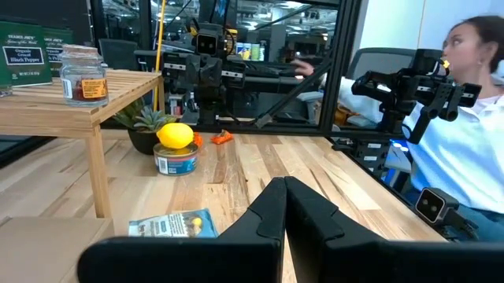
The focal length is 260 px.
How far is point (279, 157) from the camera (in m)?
0.617
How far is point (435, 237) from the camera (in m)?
0.383
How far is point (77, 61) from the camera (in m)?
0.254
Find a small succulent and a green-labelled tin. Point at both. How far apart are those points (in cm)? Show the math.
Small succulent: at (153, 119), depth ~ 53.7 cm
Green-labelled tin: at (24, 56), depth ~ 33.1 cm
Difference in the image plane ~ 10.8 cm
Depth difference = 53.7 - 33.1 = 20.6 cm
Straight-line distance = sqrt(difference in the image plane**2 + depth difference**2) = sqrt(10.8**2 + 20.6**2) = 23.3 cm
